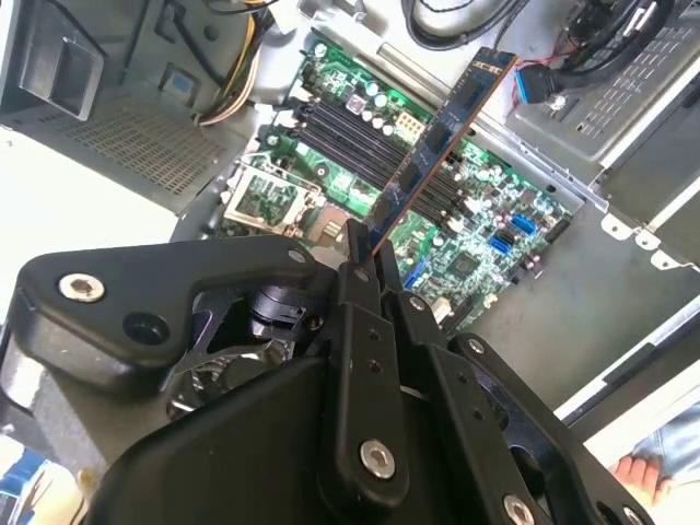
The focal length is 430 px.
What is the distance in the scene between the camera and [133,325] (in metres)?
0.068

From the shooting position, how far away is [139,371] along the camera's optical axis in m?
0.064

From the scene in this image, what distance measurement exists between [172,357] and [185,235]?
0.219 meters

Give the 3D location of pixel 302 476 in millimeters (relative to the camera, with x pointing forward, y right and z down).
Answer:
(63, -7, 31)

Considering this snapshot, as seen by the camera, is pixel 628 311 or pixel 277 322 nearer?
pixel 277 322

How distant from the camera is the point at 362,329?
0.092m

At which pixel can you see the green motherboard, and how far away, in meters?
(481, 257), 0.374 meters

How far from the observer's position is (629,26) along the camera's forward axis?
0.744ft

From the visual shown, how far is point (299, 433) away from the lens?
0.069m

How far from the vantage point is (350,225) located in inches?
6.02

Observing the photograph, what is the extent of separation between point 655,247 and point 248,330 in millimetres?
201

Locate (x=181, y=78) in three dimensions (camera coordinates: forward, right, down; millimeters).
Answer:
(316, -124, -135)

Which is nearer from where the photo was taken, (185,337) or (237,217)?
(185,337)

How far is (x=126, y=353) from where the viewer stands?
6.3 cm

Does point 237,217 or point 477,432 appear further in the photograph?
point 237,217

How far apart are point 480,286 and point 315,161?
18.3 centimetres

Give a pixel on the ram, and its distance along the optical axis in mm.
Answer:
(438, 138), 140 mm

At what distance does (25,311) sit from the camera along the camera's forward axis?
0.063 metres

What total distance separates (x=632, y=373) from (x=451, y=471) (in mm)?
211
